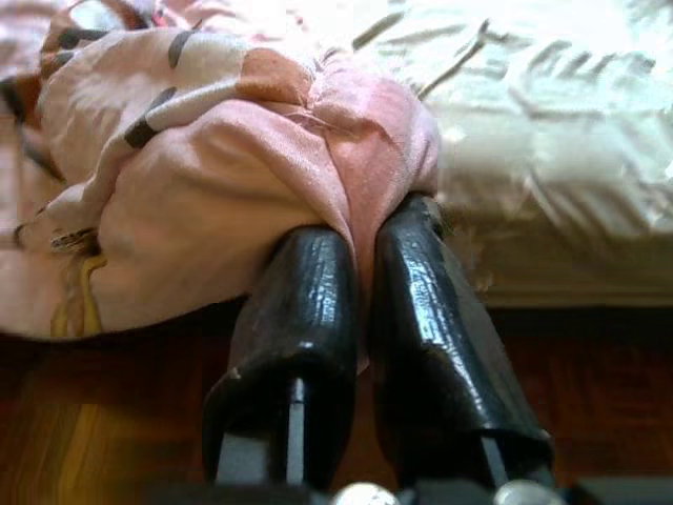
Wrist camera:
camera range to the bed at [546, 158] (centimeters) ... 55.8
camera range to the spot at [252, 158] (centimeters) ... 8.2
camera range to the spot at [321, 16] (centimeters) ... 58.6
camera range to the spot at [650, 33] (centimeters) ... 81.1
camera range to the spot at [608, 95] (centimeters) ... 67.0
